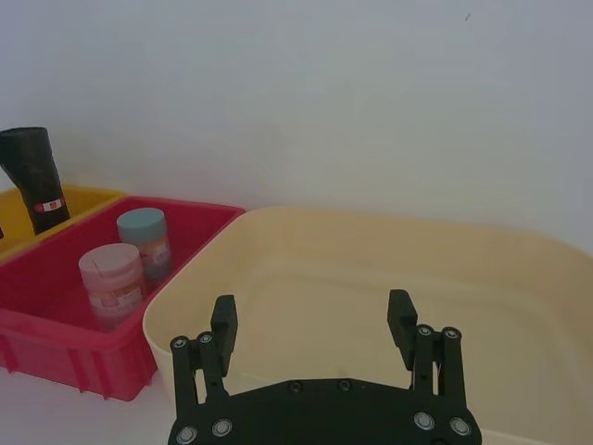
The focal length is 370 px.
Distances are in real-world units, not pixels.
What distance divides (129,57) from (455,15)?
35.6 centimetres

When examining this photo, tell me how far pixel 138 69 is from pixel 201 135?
106 mm

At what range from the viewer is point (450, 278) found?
1.312ft

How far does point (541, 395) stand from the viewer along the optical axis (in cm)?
28.4

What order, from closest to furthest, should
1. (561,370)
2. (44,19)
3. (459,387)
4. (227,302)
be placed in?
(459,387)
(227,302)
(561,370)
(44,19)

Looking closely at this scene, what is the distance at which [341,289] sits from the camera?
40.7 cm

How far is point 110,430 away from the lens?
0.262m

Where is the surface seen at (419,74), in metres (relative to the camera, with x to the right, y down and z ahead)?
(0.114, -0.140, 0.342)

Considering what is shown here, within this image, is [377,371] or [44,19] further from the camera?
[44,19]

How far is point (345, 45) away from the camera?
353 mm

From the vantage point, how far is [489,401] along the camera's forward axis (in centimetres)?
28.0

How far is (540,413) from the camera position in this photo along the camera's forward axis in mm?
272

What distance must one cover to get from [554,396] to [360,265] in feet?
0.695

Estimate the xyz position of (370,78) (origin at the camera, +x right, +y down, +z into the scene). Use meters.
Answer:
(0.071, -0.142, 0.358)

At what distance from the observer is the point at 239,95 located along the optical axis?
0.410 metres

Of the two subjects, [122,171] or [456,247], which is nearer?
[456,247]

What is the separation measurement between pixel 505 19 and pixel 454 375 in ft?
1.014

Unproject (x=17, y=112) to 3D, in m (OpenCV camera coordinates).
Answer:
(-0.394, -0.154, 0.505)

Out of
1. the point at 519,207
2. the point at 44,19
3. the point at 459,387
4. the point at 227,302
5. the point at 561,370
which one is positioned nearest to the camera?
the point at 459,387

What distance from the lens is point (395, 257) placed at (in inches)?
16.24

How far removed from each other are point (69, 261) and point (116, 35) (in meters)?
0.265

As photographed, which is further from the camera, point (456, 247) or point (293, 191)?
point (293, 191)

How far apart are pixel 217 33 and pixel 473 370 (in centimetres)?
41.1
